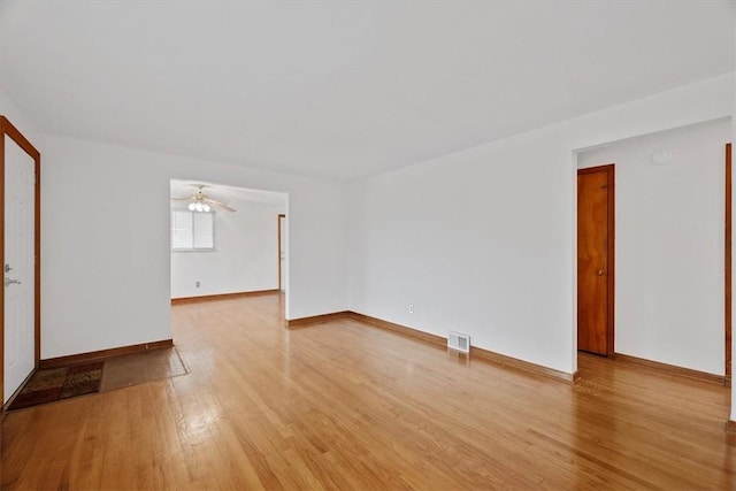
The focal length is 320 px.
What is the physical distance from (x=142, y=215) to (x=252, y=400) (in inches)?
110

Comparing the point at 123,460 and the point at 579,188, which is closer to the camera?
the point at 123,460

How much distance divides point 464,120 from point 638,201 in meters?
2.14

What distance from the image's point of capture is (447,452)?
194cm

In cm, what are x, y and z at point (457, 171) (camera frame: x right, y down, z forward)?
(112, -93, 399)

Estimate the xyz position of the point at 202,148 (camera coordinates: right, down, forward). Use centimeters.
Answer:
(-200, -117, 384)

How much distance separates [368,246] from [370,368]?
247 centimetres

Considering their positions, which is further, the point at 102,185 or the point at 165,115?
the point at 102,185

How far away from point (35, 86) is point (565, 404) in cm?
475

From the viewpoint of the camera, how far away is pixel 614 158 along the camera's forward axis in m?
3.52

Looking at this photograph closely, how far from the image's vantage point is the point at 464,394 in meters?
2.71

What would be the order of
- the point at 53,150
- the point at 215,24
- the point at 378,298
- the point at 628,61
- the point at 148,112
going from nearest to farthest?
the point at 215,24 → the point at 628,61 → the point at 148,112 → the point at 53,150 → the point at 378,298

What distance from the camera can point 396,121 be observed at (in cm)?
302

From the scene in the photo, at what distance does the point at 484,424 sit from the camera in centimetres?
225

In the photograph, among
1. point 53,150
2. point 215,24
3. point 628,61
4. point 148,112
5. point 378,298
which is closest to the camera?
point 215,24

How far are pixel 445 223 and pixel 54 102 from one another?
4.01 meters

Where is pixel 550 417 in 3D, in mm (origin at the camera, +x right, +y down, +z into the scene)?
(1340, 1268, 2330)

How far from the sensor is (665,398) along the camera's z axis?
2.61 meters

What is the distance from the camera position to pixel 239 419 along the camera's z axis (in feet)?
7.59

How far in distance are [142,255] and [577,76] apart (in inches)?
187

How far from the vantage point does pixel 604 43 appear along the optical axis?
186 cm

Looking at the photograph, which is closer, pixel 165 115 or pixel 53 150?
pixel 165 115

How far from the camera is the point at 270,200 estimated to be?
25.0ft
